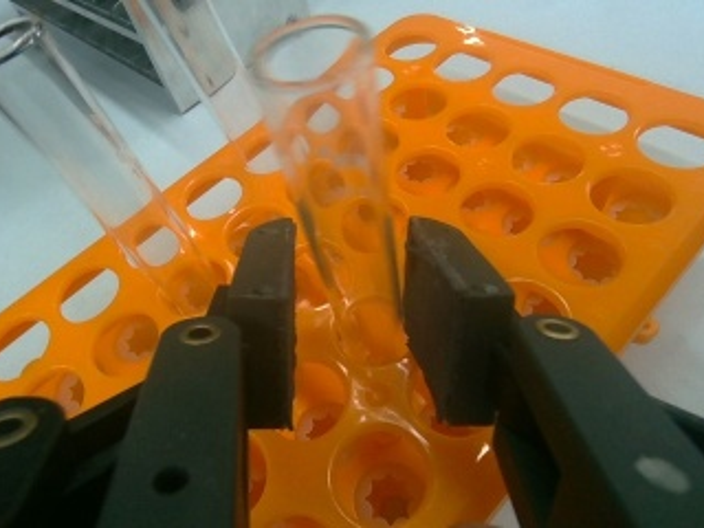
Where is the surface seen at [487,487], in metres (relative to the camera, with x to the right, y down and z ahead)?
(0.025, 0.041, 0.090)

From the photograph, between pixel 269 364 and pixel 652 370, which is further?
pixel 652 370

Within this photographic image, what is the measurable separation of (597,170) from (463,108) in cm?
4.3

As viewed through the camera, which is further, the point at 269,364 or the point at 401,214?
the point at 401,214

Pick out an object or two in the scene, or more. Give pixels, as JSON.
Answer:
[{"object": "clear test tube", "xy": [335, 179]}]

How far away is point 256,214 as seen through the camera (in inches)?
5.43

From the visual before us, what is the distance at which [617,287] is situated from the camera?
0.356 ft

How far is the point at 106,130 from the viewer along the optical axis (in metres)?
0.09

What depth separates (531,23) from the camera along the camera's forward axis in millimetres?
251

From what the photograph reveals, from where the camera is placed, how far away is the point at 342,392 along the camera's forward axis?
10.4cm

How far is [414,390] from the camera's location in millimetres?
102

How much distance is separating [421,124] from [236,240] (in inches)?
2.60

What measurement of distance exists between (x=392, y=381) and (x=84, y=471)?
62 millimetres

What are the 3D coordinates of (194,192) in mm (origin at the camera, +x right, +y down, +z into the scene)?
(-49, -22, 147)

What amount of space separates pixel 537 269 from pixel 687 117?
6.4 cm

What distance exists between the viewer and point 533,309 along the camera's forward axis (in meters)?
0.11

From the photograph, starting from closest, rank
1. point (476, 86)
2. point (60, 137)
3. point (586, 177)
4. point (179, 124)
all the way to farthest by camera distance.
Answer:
1. point (60, 137)
2. point (586, 177)
3. point (476, 86)
4. point (179, 124)

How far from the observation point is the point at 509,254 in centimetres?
11.7
